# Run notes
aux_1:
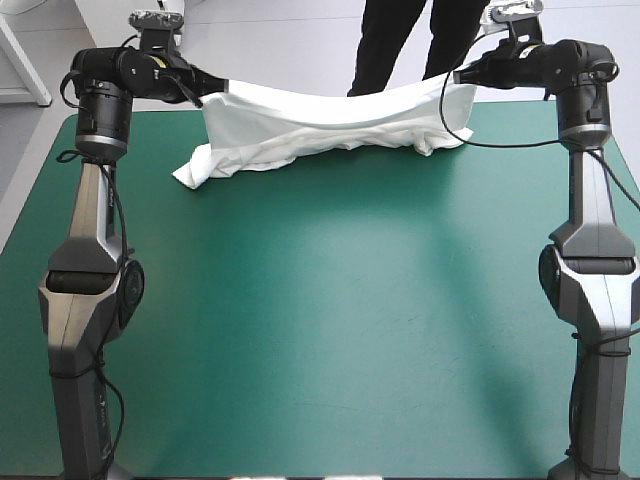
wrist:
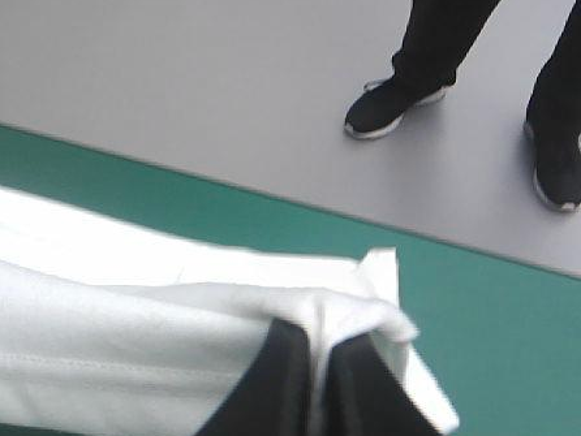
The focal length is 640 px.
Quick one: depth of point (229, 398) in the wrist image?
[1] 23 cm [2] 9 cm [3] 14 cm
[2]
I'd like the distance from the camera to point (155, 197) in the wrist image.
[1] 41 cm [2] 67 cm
[1]
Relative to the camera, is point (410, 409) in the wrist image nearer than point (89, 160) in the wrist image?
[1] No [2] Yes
[2]
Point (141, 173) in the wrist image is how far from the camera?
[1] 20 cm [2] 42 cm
[2]
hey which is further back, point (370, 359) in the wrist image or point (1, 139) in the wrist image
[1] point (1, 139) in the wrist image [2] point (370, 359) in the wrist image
[1]
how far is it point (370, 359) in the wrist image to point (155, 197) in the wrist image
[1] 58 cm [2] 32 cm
[2]
